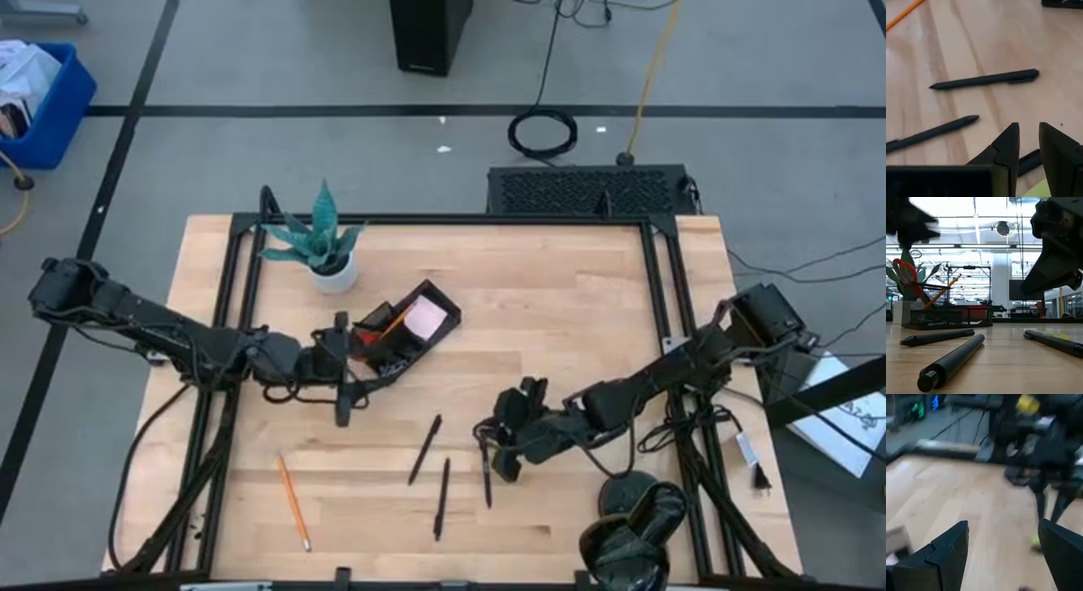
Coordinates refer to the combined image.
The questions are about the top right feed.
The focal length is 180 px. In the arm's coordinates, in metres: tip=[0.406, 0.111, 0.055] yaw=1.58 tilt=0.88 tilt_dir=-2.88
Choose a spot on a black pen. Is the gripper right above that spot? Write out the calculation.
Black pen: at (1027, 162)
Spot straight below the gripper: (1042, 150)
Gap right in the image ~ -0.014 m
Gap up in the image ~ -0.011 m
Image right, in the arm's axes = (cos(yaw), sin(yaw)) = (cos(1.58), sin(1.58)) = (-0.009, 1.000)
Image up, in the arm's axes = (-sin(yaw), cos(yaw)) = (-1.000, -0.009)
Move = gap right * image right + gap up * image up = -0.014 * (-0.009, 1.000) + (-0.011) * (-1.000, -0.009) = (0.011, -0.014) m
New position = tip + move = (0.406, 0.111) + (0.011, -0.014) = (0.417, 0.097) m
Distance to move = sqrt(0.011**2 + (-0.014)**2) = 0.018 m
Lined up (within 0.02 m)? 0.018 < 0.02, so yes
